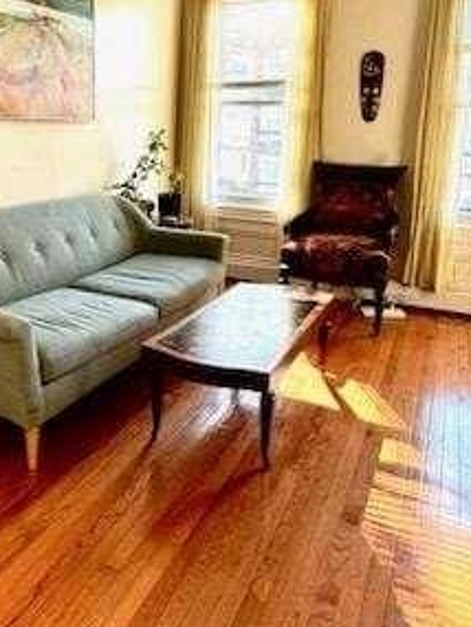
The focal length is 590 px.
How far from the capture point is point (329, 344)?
3751 millimetres

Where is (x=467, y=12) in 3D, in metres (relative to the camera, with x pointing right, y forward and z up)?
(1.51, 3.89, 2.00)

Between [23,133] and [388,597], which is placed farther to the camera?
[23,133]

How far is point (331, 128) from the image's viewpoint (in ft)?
14.6

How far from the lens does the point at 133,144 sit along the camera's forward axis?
13.8 ft

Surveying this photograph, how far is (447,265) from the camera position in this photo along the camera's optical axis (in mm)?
4355

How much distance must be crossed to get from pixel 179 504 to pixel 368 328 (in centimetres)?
226

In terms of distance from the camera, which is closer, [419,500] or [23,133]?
[419,500]

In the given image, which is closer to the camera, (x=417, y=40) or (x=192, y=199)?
(x=417, y=40)

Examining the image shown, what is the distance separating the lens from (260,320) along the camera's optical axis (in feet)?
9.06

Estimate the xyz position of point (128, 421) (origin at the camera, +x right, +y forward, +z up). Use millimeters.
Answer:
(-491, 2694, -465)

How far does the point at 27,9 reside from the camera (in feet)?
9.37

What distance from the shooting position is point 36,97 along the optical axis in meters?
3.05

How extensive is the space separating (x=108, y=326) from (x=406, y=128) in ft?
9.34

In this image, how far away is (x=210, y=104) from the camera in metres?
4.64

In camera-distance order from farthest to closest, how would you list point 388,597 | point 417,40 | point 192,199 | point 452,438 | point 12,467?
point 192,199 > point 417,40 > point 452,438 > point 12,467 > point 388,597

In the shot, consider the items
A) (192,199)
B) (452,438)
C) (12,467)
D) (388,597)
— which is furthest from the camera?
(192,199)

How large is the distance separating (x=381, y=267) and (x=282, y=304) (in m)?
1.10

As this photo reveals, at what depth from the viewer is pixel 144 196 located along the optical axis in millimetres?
4432

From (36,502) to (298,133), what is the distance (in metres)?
3.31

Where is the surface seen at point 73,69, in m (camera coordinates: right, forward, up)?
(-0.98, 3.30, 1.48)

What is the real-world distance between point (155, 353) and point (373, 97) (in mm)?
2904

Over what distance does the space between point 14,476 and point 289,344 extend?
46.3 inches
